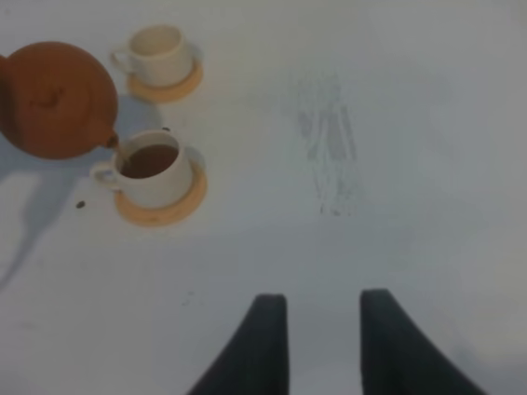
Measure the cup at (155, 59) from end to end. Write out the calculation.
Actual span ~ 5.6 cm
Endpoints: (136, 33), (174, 84)
Span in pixels = sqrt((174 - 136)**2 + (84 - 33)**2) = 64 px
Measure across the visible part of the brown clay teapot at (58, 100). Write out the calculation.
Actual span ~ 7.3 cm
Endpoints: (58, 43), (58, 158)
Span in pixels = 158 - 43 = 115 px
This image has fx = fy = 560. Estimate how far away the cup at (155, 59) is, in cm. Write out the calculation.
Depth = focal length * actual span / span in pixels = 560 * 5.6 / 64 = 49.0 cm
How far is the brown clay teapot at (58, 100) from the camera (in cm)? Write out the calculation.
Depth = focal length * actual span / span in pixels = 560 * 7.3 / 115 = 35.5 cm
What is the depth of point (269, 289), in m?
0.378
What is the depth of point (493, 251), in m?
0.383
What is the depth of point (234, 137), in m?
0.477
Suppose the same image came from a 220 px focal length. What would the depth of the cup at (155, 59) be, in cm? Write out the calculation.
Depth = focal length * actual span / span in pixels = 220 * 5.6 / 64 = 19.2 cm
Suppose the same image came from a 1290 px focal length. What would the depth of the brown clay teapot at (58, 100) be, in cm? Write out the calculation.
Depth = focal length * actual span / span in pixels = 1290 * 7.3 / 115 = 81.9 cm
